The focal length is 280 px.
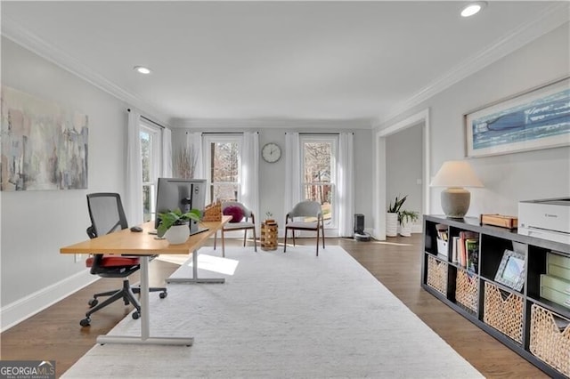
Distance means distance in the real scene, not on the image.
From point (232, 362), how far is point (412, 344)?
47.0 inches

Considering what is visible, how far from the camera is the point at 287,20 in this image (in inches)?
80.4

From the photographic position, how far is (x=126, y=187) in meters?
3.74

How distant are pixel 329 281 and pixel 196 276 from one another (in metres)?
1.46

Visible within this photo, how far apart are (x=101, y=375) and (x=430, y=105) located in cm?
404

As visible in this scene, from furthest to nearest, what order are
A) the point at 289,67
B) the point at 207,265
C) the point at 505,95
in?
1. the point at 207,265
2. the point at 289,67
3. the point at 505,95

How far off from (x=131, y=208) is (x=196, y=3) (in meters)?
2.86

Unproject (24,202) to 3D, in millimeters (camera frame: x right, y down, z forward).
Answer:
(-2121, 105, 2256)

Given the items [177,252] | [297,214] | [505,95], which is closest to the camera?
[177,252]

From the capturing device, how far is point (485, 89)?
8.49 feet

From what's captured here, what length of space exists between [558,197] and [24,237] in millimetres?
4068

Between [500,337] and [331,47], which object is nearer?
[500,337]

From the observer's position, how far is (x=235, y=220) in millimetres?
4609

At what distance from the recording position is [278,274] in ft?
10.8

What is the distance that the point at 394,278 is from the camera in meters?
3.21

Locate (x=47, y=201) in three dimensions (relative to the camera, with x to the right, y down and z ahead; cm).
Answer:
(-213, 11, 249)

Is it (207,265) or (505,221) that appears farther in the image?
(207,265)

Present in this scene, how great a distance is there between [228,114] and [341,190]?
2.60 meters

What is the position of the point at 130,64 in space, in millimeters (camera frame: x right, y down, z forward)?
(-1576, -1277, 2826)

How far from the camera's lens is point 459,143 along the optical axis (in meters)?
2.93

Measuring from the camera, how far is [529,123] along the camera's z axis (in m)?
2.13

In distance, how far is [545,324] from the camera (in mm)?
1662
